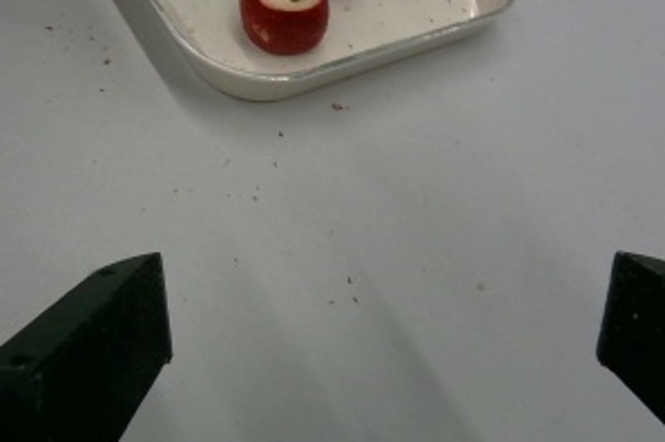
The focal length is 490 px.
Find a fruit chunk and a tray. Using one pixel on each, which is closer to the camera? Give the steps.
Fruit chunk: pixel (284, 1), depth ≈ 15.9 cm
Tray: pixel (402, 12), depth ≈ 20.2 cm
Compare the depths: 15.9 < 20.2
Answer: fruit chunk
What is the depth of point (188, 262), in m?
0.136
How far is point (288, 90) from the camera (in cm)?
15.9
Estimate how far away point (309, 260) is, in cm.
14.6
